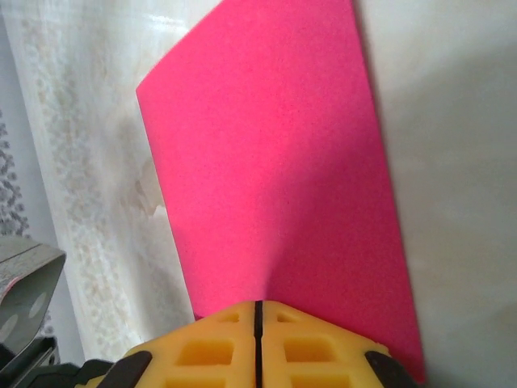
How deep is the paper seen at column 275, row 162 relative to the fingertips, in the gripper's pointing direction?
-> 1.1 centimetres
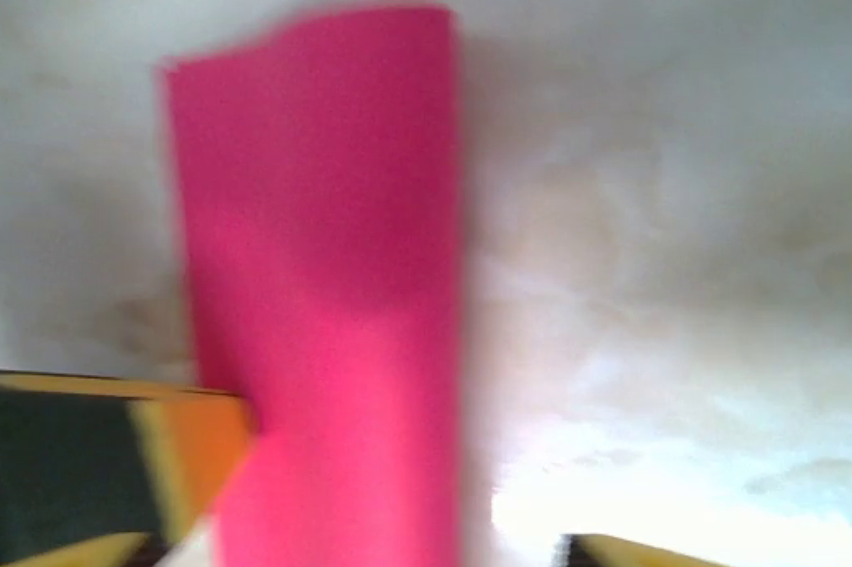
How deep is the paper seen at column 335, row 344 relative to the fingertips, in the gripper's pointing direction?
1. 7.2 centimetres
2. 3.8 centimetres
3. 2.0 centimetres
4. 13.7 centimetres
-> 1
